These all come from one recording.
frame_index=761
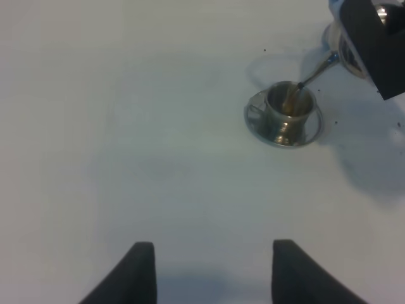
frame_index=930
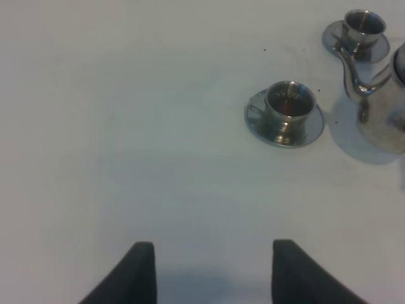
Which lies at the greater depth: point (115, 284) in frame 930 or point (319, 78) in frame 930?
point (319, 78) in frame 930
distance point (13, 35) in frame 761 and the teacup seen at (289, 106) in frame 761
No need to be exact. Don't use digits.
thirty-four centimetres
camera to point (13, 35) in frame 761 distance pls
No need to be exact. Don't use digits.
forty-seven centimetres
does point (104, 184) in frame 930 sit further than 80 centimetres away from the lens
no
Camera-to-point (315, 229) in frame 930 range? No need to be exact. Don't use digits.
thirty-four centimetres
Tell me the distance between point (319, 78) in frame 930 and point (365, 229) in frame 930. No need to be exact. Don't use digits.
twenty centimetres
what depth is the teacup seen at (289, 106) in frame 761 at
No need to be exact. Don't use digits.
thirty-eight centimetres
